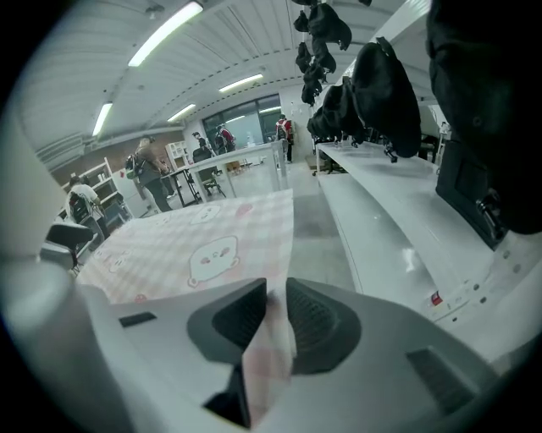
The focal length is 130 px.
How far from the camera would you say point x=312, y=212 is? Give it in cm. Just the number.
134.3
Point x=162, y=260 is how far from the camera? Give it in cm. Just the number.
15.9
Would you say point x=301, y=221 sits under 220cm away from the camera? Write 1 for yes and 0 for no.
1
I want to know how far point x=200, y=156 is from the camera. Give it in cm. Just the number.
262.8
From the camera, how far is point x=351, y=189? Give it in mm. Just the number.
1247
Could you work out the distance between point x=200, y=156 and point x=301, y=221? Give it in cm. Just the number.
288.4
